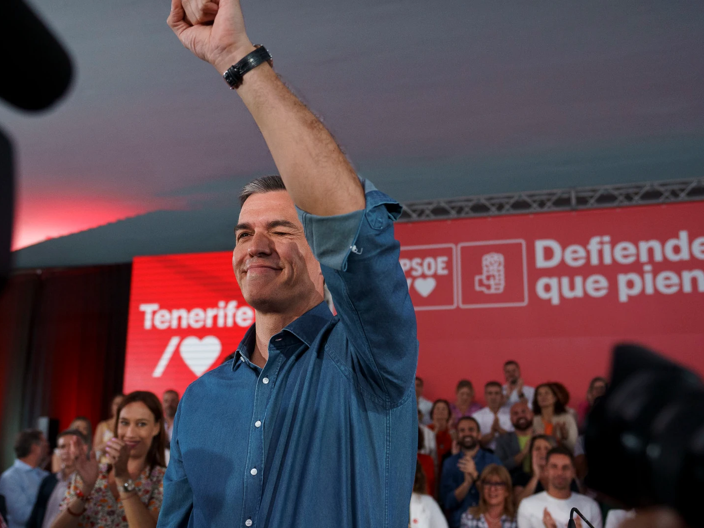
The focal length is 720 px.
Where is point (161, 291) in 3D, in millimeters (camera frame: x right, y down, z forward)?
(-2327, 338, 8738)

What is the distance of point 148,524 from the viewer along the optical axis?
216 centimetres

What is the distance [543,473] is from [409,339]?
150 inches

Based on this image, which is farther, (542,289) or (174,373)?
(174,373)

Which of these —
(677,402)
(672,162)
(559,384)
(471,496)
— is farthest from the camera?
(672,162)

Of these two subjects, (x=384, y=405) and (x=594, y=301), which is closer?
(x=384, y=405)

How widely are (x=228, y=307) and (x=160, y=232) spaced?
6.07ft

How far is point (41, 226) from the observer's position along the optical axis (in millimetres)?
9386

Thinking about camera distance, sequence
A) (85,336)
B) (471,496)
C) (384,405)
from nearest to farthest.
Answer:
(384,405)
(471,496)
(85,336)

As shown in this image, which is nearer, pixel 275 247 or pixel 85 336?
pixel 275 247

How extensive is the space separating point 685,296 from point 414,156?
2.81m

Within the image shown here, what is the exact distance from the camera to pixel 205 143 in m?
7.07

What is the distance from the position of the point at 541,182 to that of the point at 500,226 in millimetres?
1361

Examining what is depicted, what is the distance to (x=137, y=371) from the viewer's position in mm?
8525

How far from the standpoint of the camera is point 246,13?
5.07 metres

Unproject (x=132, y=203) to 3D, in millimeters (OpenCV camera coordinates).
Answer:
(-2638, -725, 8587)

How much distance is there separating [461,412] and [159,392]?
3.83 meters

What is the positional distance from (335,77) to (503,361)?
115 inches

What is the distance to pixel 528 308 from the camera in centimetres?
650

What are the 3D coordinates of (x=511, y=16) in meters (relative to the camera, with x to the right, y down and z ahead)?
(1.12, -1.74, 5.05)

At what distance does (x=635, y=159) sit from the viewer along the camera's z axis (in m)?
7.14

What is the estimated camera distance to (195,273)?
8.72 m

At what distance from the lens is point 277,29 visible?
5269 millimetres
